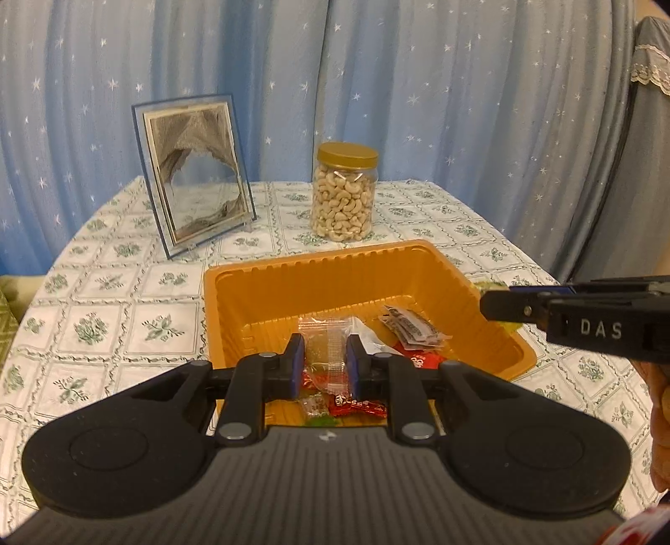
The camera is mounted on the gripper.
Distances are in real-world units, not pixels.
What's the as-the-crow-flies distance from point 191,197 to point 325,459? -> 16.6 in
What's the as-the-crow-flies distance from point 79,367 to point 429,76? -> 34.0 in
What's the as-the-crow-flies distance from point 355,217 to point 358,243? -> 1.7 in
